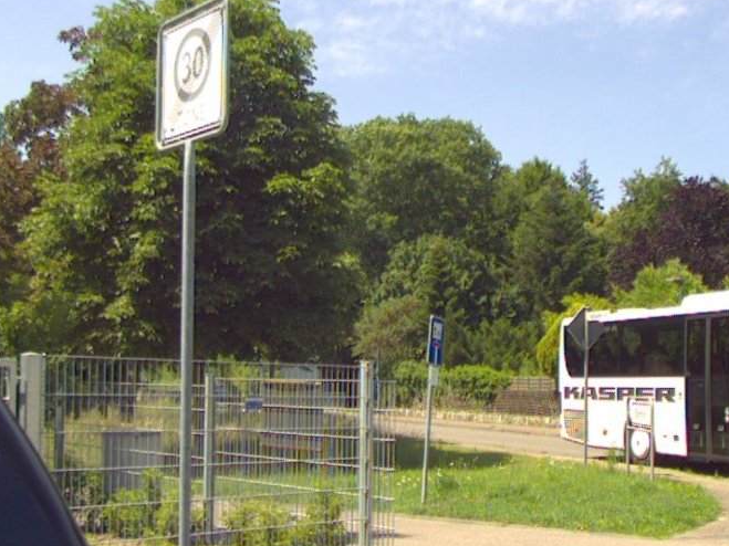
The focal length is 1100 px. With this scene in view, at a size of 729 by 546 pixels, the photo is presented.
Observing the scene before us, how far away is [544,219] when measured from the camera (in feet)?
250

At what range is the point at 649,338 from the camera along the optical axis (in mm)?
25244

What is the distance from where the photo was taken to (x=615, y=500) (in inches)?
548

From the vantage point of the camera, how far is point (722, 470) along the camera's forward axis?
763 inches

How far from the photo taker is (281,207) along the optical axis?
65.7ft

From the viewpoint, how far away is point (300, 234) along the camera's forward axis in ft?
66.2

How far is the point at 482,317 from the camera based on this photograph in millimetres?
67500

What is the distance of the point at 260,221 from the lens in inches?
813

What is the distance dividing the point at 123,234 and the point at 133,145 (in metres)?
1.90

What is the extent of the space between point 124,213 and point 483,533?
12.0 meters

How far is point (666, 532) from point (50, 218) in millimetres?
13595

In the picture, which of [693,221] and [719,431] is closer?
[719,431]

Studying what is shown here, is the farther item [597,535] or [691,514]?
[691,514]

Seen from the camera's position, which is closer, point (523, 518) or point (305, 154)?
point (523, 518)

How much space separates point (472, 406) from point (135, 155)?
30.7m

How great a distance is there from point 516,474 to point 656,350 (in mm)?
8782

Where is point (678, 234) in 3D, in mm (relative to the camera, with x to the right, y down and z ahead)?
(17062, -1888, 61791)

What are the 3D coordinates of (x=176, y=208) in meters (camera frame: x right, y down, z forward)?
(-3.45, -1.13, 20.00)

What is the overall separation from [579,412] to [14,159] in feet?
53.6

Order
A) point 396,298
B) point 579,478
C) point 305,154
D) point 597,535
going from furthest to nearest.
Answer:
point 396,298, point 305,154, point 579,478, point 597,535

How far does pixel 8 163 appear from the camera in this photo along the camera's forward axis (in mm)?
29550

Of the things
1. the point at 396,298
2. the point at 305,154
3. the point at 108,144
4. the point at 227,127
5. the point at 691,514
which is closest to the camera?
the point at 227,127

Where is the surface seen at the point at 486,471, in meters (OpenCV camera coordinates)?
(2.06, 3.26, 18.68)
